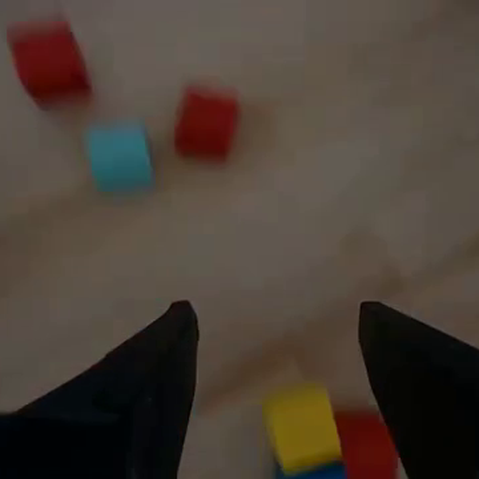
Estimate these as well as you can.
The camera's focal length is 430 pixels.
Query: If this photo were mirrored horizontally, would the blue wooden cube at (117, 148) appear to the right or left of the red rounded block at (369, 454)?
Result: Right.
Query: Which direction, right or left, is a sideways-moving arm going if it passes over the blue wooden cube at (117, 148) before the red rounded block at (369, 454)?
Result: Right.
